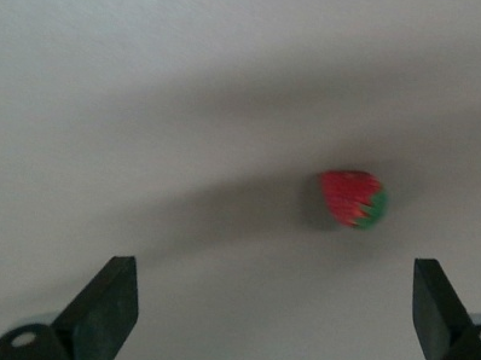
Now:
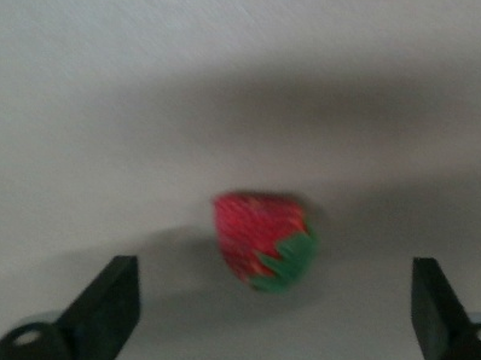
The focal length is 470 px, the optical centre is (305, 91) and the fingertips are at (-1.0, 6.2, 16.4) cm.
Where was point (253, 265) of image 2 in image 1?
[354, 211]
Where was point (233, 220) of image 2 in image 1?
[337, 186]
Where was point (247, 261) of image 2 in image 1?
[349, 209]
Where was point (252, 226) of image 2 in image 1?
[351, 188]
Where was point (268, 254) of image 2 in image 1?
[365, 204]
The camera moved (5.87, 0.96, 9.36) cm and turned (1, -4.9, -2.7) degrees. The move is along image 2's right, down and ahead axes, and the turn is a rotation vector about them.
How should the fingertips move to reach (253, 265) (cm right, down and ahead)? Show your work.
Match in image 1: (354, 211)
Lens distortion: small
Corrected for the turn = (354, 211) rotated by (-1, 4.9, 2.7) degrees = (389, 224)
Shift in x = 389 - 253 = 136 px
Pixels from centre = 389 - 305 = 84 px
Depth = (focal length * move right - pixels from centre * move ahead) / shift = (470 * 5.87 - 84 * 9.36) / 136 = (2758.9 - 786.24) / 136 = 1972.66 / 136 = 14.5 cm
Right of the camera = (x - centre x) * depth / focal length = (253 - 305) * 14.5 / 470 = -1.6 cm
Down from the camera = (y - centre y) * depth / focal length = (265 - 91) * 14.5 / 470 = 5.4 cm
Offset = (right, down, depth) - fingertips = (-1.6, 5.4, 14.5) - (-1.0, 6.2, 16.4) = (-0.6, -0.8, -1.9) cm
Between the fingers? yes
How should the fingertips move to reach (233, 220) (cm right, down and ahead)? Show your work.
Match in image 1: (337, 186)
Lens distortion: small
Corrected for the turn = (337, 186) rotated by (-1, 4.9, 2.7) degrees = (373, 198)
Shift in x = 373 - 233 = 140 px
Pixels from centre = 373 - 305 = 68 px
Depth = (focal length * move right - pixels from centre * move ahead) / shift = (470 * 5.87 - 68 * 9.36) / 140 = (2758.9 - 636.48) / 140 = 2122.42 / 140 = 15.2 cm
Right of the camera = (x - centre x) * depth / focal length = (233 - 305) * 15.2 / 470 = -2.3 cm
Down from the camera = (y - centre y) * depth / focal length = (220 - 91) * 15.2 / 470 = 4.2 cm
Offset = (right, down, depth) - fingertips = (-2.3, 4.2, 15.2) - (-1.0, 6.2, 16.4) = (-1.3, -2.0, -1.2) cm
Between the fingers? no
